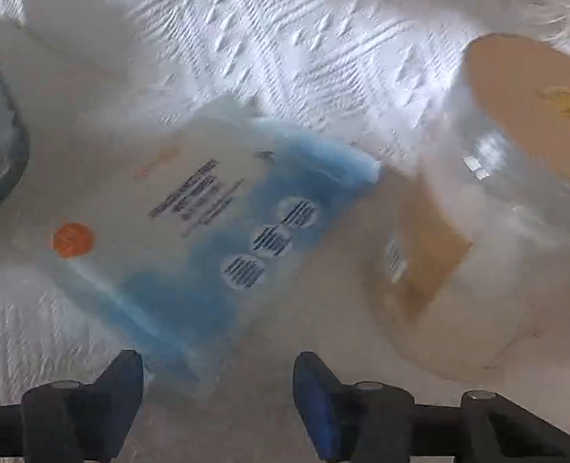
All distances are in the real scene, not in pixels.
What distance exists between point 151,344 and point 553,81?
14.8 centimetres

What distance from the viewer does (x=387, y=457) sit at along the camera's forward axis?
72 mm

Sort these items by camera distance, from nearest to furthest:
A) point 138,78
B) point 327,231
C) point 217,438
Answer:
1. point 217,438
2. point 327,231
3. point 138,78

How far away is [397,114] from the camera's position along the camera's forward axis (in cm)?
24.5

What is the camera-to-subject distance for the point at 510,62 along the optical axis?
0.412 ft

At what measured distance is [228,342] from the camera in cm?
16.8

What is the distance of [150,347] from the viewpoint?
16.2 centimetres

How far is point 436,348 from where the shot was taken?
0.170m

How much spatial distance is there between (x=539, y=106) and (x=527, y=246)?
38 mm

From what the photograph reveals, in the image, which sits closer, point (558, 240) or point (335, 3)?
point (558, 240)

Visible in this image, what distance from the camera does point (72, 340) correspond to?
0.159 metres

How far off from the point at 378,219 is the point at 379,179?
2.1cm

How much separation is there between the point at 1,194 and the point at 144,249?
6.4 centimetres

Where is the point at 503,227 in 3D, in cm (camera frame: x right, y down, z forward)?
(5.9, -0.1, 12.8)

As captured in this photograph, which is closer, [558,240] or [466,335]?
[558,240]

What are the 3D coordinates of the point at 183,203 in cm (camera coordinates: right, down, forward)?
(-4.0, -1.1, 20.0)

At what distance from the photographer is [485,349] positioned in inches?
6.50

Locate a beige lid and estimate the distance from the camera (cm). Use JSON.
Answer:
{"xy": [516, 204], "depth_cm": 12.2}
